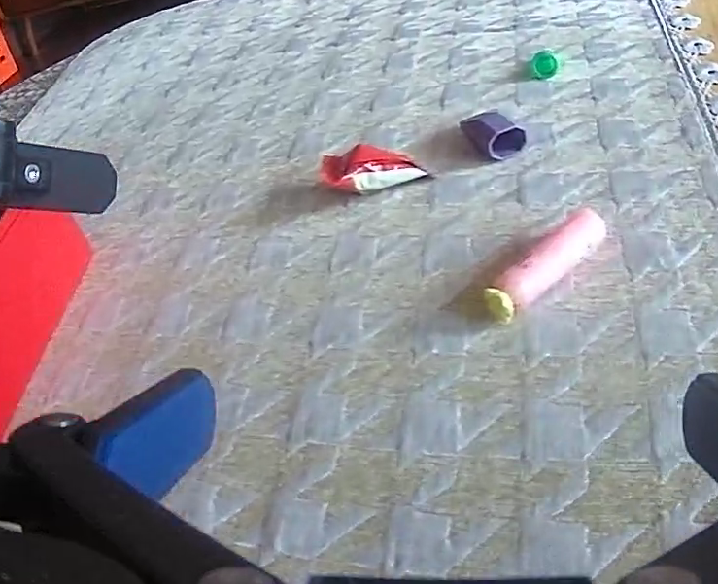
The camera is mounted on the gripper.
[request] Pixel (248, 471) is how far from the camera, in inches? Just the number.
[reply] 10.2
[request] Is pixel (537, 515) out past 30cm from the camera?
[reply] No
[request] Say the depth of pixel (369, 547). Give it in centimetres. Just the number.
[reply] 22.6
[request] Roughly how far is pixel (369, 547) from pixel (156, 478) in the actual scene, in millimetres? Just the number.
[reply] 136
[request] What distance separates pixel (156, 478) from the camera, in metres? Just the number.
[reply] 0.106
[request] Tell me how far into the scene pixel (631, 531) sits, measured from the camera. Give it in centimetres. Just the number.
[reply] 20.3
